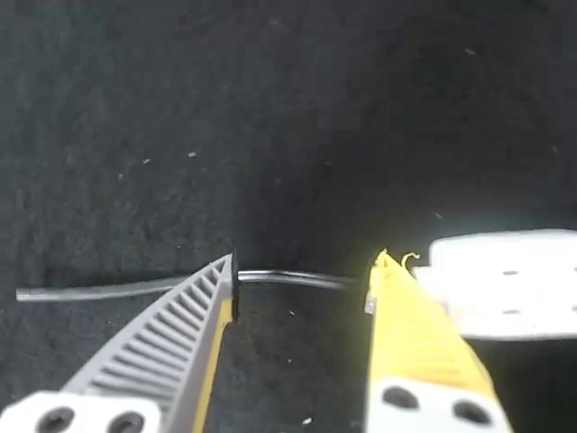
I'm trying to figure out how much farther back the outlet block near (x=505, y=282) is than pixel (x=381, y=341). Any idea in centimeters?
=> 3.7 cm.
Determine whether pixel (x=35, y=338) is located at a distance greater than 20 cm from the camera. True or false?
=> False.
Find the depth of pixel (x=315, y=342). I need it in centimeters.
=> 14.4 cm.
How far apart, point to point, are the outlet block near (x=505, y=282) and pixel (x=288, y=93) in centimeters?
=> 9.2 cm.
